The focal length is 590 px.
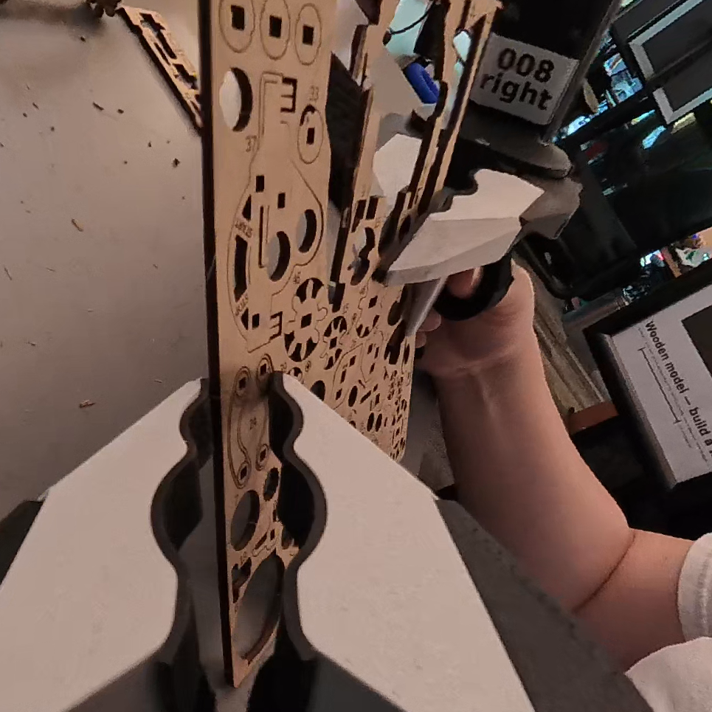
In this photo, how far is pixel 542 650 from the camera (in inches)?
2.85

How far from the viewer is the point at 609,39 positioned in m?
2.608

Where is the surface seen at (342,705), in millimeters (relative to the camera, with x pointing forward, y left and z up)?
(64, 2, -40)

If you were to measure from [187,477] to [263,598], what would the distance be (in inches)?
4.17

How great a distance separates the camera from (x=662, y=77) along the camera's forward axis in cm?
174.4

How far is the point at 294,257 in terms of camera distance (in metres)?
0.149

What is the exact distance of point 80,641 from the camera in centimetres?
6.3

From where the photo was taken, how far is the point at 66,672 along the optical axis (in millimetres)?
59

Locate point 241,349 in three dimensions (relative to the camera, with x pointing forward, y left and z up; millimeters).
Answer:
(134, 27, 1)

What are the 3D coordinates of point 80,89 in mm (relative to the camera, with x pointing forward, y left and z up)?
(232, 110, 103)

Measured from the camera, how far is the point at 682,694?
0.293 metres

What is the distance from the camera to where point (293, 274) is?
15.0cm

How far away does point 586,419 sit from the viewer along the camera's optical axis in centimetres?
133.3
